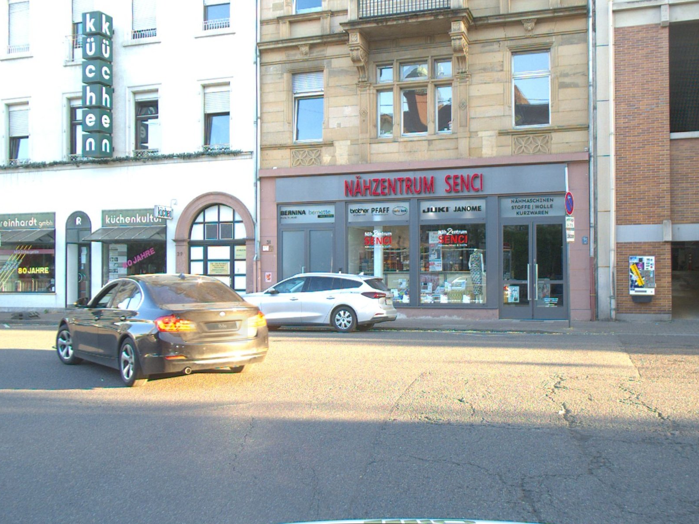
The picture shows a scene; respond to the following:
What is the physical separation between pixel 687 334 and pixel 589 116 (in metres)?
6.84

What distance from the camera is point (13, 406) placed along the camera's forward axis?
8539mm

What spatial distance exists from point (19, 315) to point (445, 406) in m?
20.3

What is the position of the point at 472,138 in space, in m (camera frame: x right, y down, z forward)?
(3.74, -3.55, 21.18)

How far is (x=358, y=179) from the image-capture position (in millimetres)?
22341

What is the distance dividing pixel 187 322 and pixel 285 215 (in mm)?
14789

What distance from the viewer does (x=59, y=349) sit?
14096mm

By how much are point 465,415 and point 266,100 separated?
18.2m

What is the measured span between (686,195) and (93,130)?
62.9 feet

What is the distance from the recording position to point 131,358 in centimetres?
936

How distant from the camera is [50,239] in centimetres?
2777

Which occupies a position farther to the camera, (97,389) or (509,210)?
(509,210)

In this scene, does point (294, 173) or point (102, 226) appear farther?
point (102, 226)

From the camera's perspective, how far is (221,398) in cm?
852

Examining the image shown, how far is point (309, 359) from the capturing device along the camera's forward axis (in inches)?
456

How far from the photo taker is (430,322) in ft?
66.7

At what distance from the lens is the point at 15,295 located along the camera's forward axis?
27.1 meters

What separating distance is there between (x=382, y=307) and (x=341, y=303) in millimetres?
1047

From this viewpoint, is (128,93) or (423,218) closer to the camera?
(423,218)

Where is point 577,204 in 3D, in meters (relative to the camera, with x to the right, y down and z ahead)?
(6.57, -1.58, 20.06)

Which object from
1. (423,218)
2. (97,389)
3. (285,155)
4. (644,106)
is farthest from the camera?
(285,155)

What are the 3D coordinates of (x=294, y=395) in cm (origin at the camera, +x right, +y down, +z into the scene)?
(-65, 151, 842)

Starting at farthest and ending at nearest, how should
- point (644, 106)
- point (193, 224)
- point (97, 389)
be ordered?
point (193, 224)
point (644, 106)
point (97, 389)
